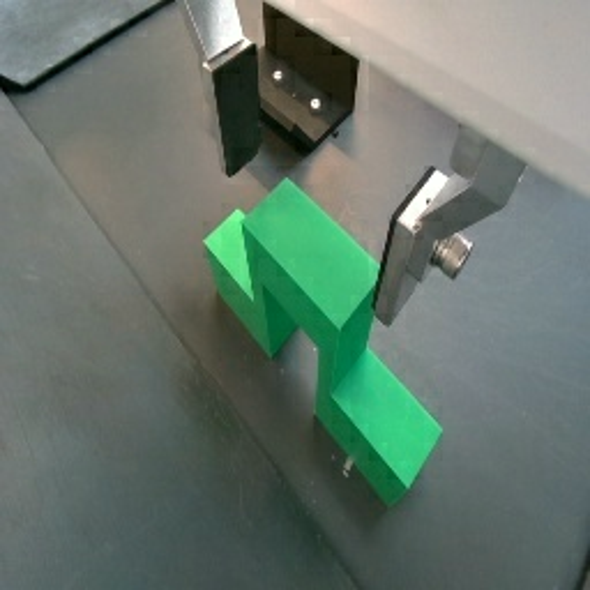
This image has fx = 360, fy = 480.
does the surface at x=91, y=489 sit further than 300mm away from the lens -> no
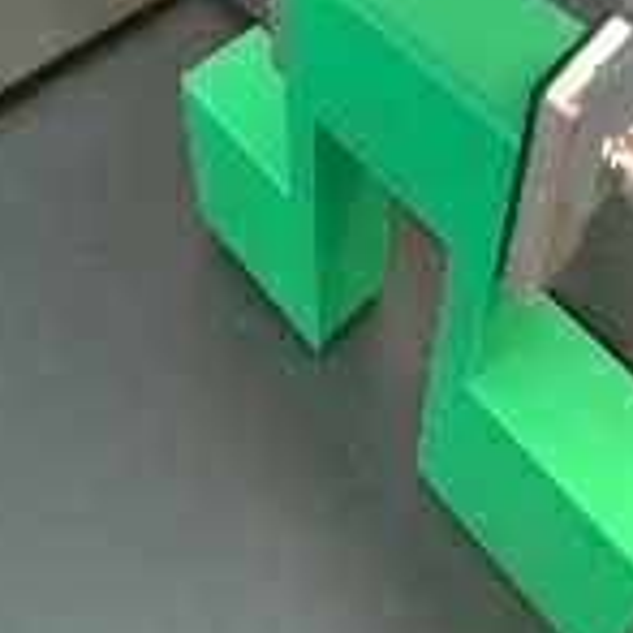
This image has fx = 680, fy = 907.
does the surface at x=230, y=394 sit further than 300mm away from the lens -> no
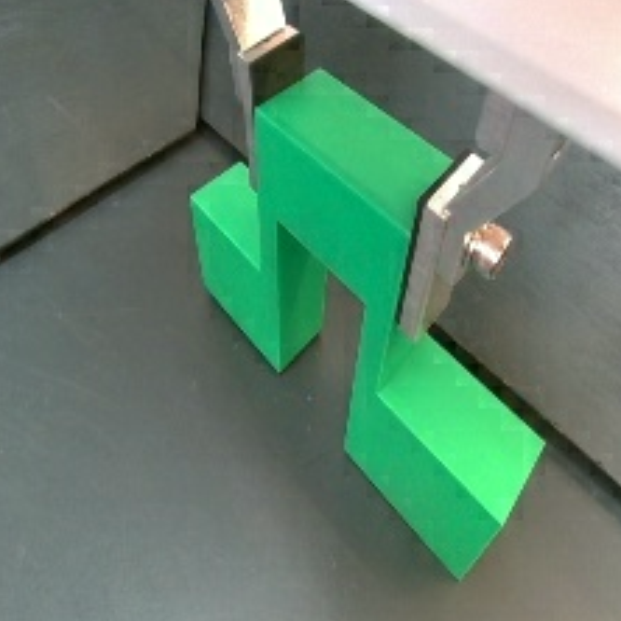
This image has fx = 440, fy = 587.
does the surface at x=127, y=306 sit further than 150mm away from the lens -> yes
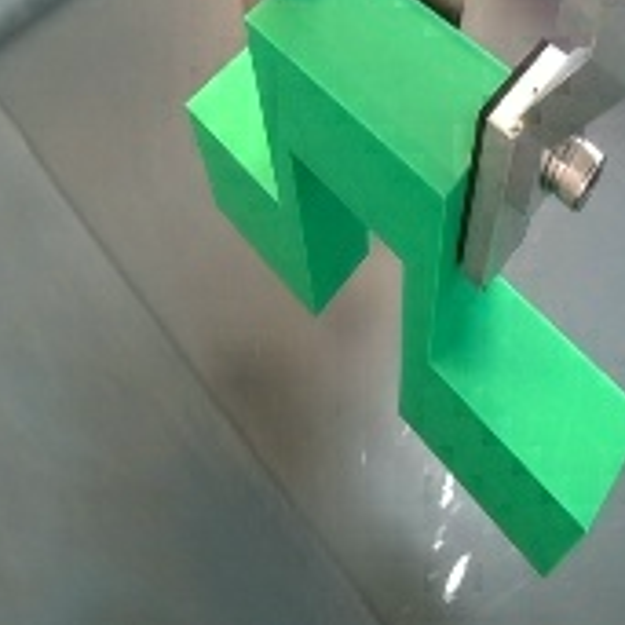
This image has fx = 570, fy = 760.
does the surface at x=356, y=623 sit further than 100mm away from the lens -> yes
